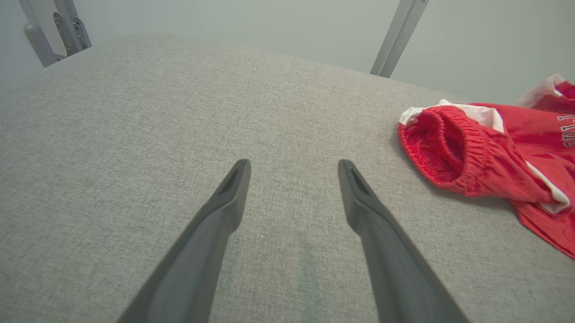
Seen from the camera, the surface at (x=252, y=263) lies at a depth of 0.13 metres.
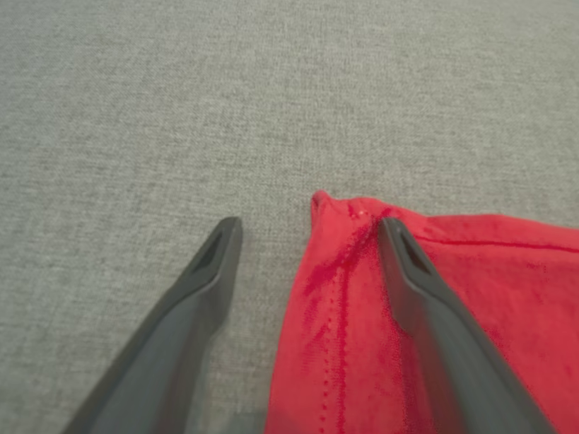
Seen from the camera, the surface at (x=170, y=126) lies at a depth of 0.12 metres.
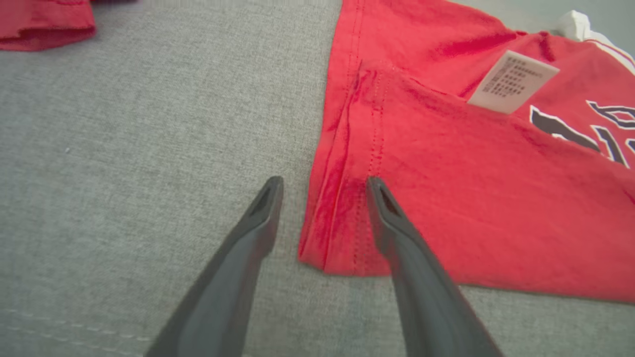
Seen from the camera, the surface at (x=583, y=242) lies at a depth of 0.12 metres.
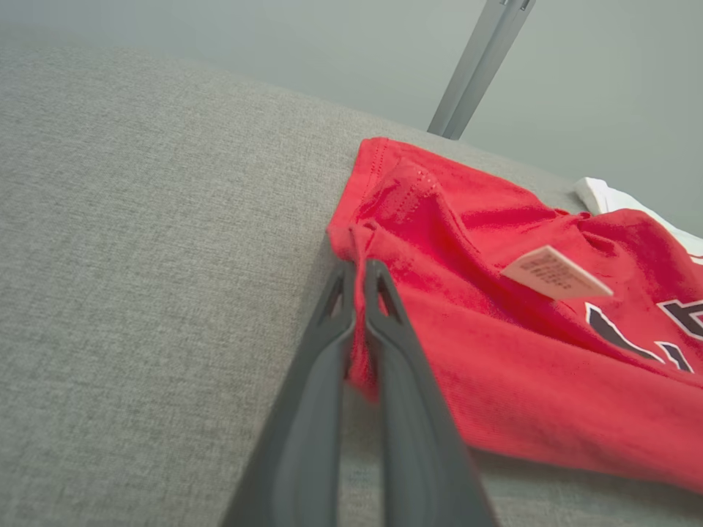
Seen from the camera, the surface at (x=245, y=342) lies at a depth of 0.13 metres.
